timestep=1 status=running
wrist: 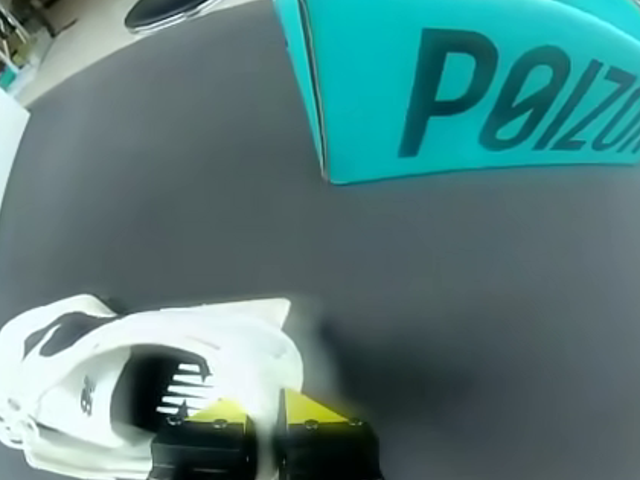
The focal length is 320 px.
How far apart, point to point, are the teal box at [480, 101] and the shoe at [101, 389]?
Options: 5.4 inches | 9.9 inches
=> 9.9 inches
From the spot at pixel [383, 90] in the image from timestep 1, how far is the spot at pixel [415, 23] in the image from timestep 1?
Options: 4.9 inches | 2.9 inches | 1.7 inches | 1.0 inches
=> 1.7 inches
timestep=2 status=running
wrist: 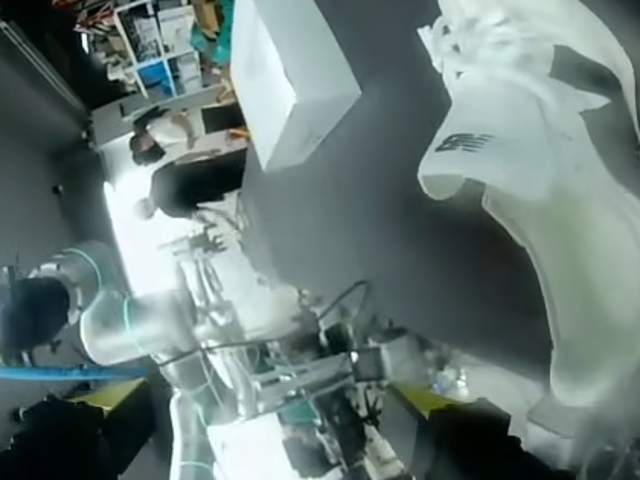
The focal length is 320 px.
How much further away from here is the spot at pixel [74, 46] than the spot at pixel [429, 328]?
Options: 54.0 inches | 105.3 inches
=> 105.3 inches
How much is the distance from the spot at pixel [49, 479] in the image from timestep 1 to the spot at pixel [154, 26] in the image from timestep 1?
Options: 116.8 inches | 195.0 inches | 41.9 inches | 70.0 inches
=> 41.9 inches
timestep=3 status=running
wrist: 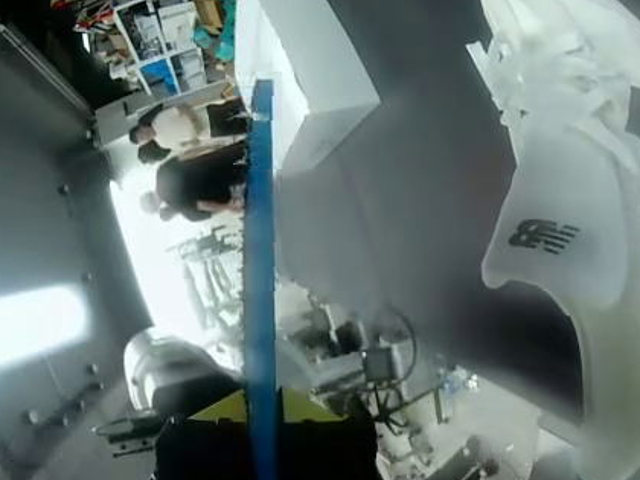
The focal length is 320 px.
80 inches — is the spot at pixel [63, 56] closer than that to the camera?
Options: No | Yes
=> No
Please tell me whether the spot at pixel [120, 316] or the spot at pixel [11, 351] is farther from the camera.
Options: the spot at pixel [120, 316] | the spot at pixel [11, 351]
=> the spot at pixel [120, 316]
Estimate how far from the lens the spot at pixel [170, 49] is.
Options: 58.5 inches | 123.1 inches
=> 123.1 inches
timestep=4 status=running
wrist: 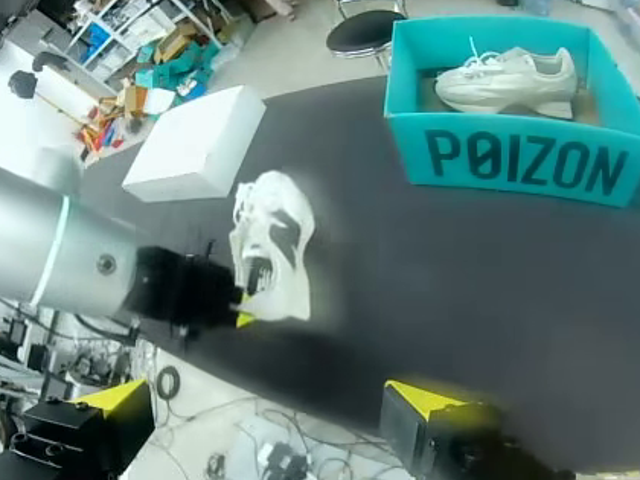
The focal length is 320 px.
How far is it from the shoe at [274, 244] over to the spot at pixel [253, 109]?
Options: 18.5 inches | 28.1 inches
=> 18.5 inches
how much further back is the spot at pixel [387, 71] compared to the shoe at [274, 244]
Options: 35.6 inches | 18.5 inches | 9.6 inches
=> 35.6 inches
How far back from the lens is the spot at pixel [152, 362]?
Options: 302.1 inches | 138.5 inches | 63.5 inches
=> 63.5 inches
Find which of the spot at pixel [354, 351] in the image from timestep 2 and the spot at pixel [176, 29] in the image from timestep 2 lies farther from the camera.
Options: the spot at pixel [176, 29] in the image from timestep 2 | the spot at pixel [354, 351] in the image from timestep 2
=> the spot at pixel [176, 29] in the image from timestep 2
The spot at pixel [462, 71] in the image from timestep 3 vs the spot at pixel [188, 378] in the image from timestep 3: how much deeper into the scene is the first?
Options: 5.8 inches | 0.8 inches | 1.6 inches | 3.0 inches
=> 1.6 inches
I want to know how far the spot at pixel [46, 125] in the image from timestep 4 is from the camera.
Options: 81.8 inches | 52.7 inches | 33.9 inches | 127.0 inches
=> 127.0 inches
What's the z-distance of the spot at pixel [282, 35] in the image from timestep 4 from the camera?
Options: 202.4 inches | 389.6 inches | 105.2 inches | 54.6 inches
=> 105.2 inches
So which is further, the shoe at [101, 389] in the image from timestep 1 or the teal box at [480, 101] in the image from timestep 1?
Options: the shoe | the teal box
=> the teal box
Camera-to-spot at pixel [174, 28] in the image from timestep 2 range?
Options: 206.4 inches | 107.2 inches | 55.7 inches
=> 107.2 inches
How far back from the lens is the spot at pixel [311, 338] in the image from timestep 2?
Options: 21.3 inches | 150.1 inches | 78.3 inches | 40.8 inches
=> 150.1 inches
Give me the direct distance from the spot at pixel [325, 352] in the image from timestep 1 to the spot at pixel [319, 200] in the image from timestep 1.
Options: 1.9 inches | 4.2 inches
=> 4.2 inches
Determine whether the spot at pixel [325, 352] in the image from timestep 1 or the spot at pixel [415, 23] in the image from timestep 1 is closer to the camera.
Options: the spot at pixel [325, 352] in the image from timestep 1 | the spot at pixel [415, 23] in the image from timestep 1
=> the spot at pixel [415, 23] in the image from timestep 1
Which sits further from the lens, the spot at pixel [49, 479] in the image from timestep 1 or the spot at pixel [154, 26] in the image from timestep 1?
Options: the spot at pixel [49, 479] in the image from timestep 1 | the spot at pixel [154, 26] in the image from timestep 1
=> the spot at pixel [154, 26] in the image from timestep 1
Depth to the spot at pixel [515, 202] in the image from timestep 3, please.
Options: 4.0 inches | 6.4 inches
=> 4.0 inches
